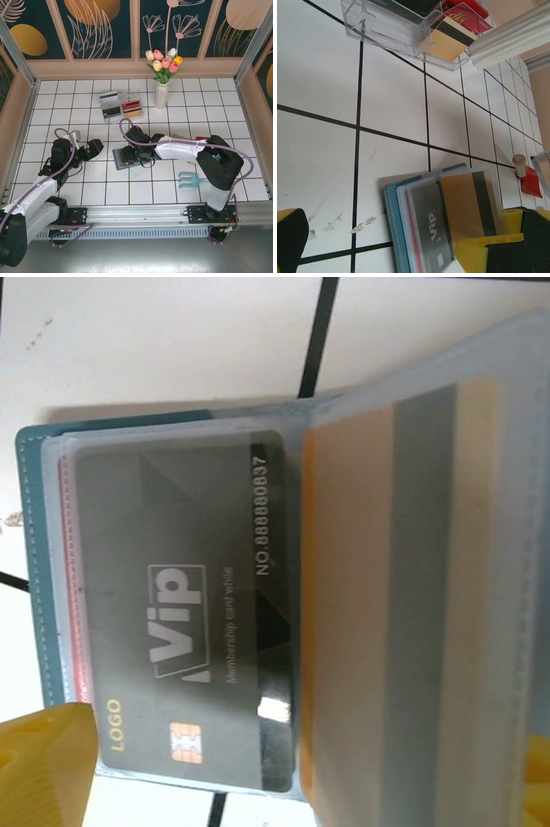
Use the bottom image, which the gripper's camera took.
What move do the gripper fingers need, in their own frame, to reach the grey VIP credit card located at (x=185, y=621)?
Answer: 1.2cm left, 0.7cm up and 2.7cm forward in the gripper frame.
